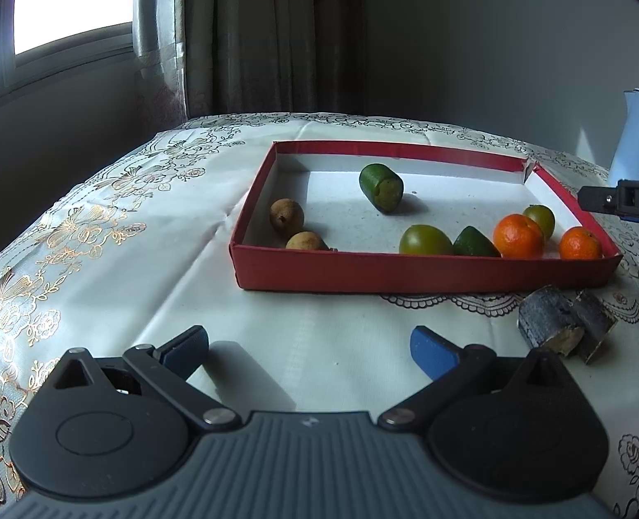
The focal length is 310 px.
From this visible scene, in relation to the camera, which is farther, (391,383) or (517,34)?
(517,34)

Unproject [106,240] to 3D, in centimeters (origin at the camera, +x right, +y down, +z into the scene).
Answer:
(-19.0, -1.7, 22.7)

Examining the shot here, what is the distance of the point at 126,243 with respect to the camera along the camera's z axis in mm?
224

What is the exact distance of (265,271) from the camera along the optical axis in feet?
0.563

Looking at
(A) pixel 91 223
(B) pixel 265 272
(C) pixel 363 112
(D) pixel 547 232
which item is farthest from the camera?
(C) pixel 363 112

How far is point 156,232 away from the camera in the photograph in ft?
0.776

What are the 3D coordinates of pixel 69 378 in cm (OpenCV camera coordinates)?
(-7.7, 3.8, 6.6)

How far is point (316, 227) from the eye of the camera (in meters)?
0.236

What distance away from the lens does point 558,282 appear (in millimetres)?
172

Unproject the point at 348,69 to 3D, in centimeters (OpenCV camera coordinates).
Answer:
(12.5, -77.2, 107.8)

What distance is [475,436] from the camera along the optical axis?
0.161 ft

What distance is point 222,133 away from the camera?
461 millimetres

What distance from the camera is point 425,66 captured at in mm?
973

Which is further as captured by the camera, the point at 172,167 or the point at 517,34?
the point at 517,34

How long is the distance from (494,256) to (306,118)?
1.536ft

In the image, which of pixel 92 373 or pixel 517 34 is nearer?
pixel 92 373

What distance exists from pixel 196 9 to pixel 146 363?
741 millimetres

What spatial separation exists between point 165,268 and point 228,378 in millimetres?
105

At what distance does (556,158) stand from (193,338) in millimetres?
690

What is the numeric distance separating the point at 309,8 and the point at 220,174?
776 millimetres

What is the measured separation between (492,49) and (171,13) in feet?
3.418

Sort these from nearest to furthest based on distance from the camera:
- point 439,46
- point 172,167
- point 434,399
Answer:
point 434,399 < point 172,167 < point 439,46

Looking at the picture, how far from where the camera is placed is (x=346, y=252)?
0.160 metres
